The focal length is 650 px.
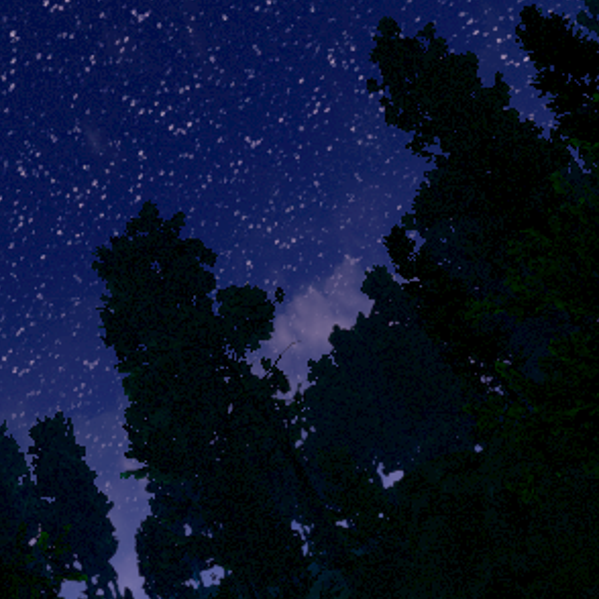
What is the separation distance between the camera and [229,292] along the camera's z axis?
74901 mm

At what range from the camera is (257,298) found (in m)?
76.6

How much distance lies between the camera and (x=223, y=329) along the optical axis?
73.1 m

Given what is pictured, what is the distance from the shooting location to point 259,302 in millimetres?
75373

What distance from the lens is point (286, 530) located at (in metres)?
68.5

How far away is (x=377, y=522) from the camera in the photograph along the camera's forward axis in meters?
60.2

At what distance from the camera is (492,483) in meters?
36.5
